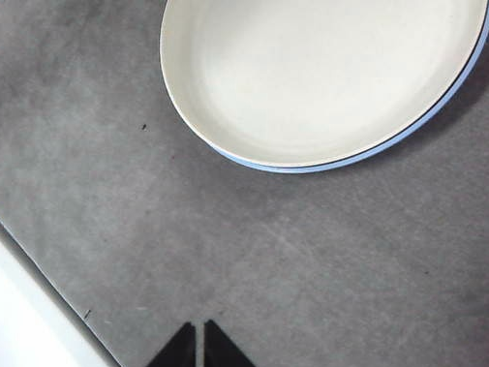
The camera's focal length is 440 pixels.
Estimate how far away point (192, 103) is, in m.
0.321
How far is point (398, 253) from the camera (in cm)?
25.3
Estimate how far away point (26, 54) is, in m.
0.445
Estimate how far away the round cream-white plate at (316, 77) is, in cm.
28.0
